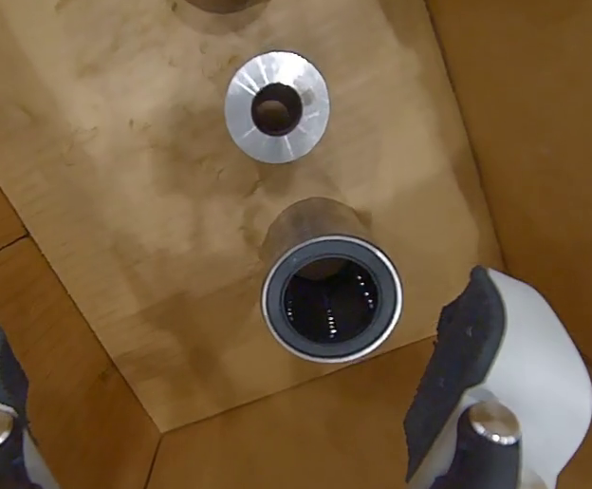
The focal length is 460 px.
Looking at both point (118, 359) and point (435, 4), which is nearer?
point (435, 4)

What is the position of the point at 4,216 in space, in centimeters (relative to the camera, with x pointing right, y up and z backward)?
(-14.4, 1.4, -20.9)

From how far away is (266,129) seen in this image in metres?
0.169

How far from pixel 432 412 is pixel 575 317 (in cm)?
12.6

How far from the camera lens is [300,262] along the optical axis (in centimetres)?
16.5

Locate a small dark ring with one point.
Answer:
(333, 303)

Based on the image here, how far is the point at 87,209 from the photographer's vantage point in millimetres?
220

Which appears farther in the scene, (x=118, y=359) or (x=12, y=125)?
(x=118, y=359)

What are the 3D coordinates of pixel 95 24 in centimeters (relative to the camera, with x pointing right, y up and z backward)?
(-8.9, 9.7, -19.6)

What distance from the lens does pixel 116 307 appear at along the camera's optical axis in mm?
237

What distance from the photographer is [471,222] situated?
231 mm

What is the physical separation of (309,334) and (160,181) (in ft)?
0.348

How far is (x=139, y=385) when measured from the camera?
253 millimetres

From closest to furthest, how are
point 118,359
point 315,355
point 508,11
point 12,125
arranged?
point 508,11 < point 315,355 < point 12,125 < point 118,359

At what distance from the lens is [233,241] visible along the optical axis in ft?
0.753

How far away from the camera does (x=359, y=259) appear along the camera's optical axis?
0.164 meters

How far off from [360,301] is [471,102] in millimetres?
97

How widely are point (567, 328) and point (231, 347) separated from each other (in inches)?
6.41
